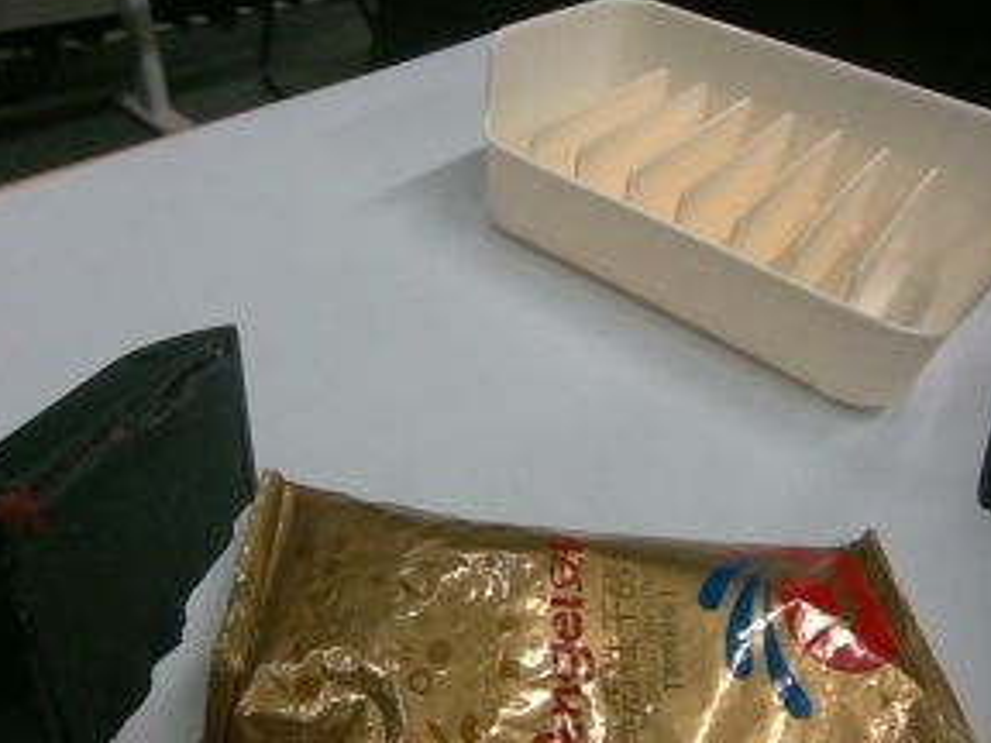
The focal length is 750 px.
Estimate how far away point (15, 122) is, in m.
1.650
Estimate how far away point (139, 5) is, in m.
1.582
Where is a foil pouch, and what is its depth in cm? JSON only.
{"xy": [421, 627], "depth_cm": 18.7}
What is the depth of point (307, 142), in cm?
43.0
